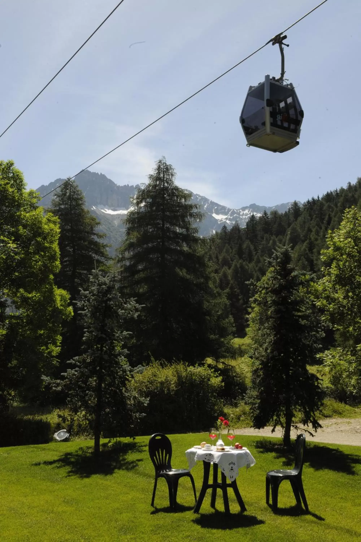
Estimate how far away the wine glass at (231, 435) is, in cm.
841.4
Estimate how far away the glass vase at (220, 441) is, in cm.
807.0
